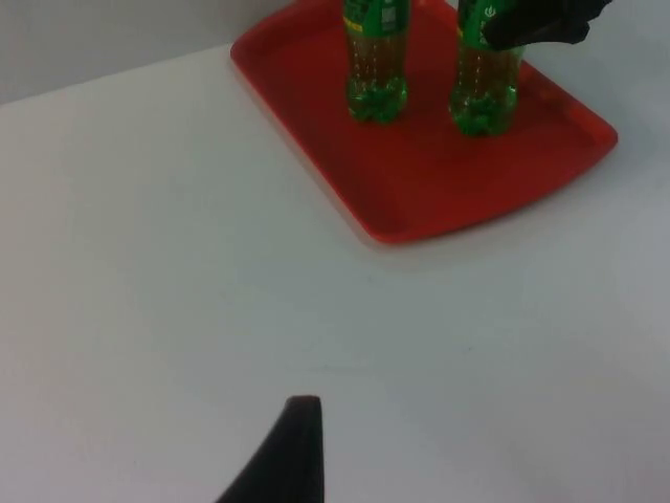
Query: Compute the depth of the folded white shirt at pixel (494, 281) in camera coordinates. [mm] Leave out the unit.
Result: not in the image
